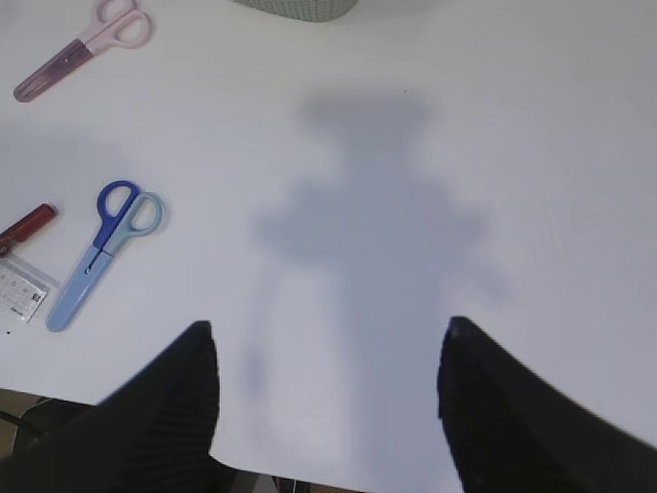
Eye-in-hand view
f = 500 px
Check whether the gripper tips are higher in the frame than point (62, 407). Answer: Yes.
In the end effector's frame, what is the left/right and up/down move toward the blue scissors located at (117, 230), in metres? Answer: Left by 0.152 meters, down by 0.087 meters.
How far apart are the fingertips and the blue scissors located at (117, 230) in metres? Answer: 0.306 meters.
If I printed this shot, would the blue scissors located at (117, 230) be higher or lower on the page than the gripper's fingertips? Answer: Higher.
